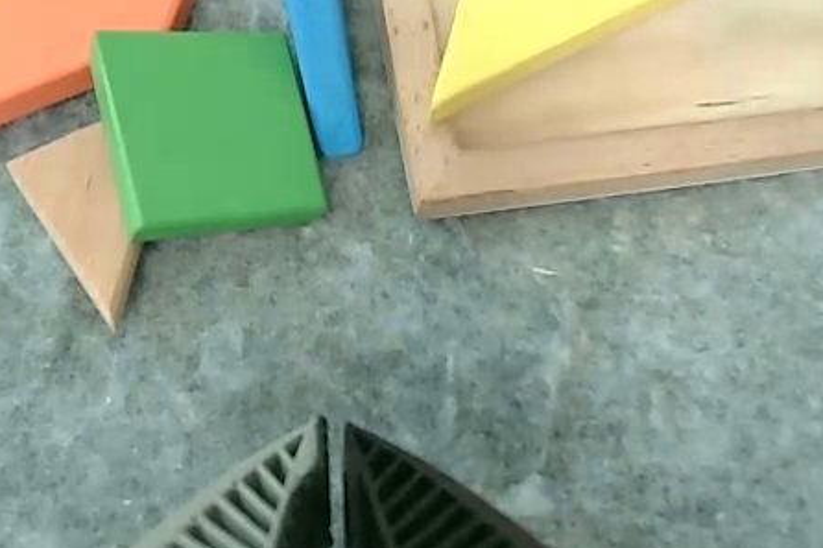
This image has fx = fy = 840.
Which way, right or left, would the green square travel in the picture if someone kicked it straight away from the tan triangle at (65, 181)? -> right
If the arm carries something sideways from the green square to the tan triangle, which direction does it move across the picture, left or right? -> left
